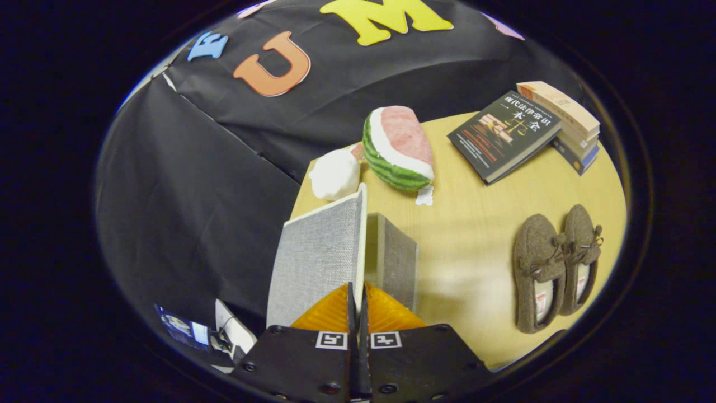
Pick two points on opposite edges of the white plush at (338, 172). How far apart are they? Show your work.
Actual size ≈ 14.2 cm
Edges: (311, 183), (360, 165)
Size in the image = sqrt((360 - 311)^2 + (183 - 165)^2) = 52 px
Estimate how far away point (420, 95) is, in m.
0.508
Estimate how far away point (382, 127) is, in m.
0.375
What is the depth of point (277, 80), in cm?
47.5
